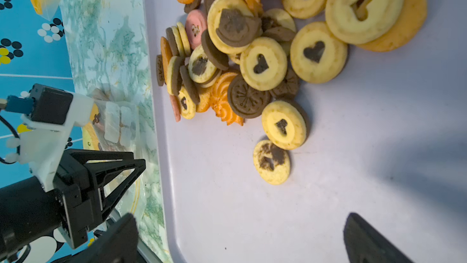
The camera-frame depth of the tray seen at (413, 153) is 102 mm.
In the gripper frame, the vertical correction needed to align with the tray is 22 mm up.
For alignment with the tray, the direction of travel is right.
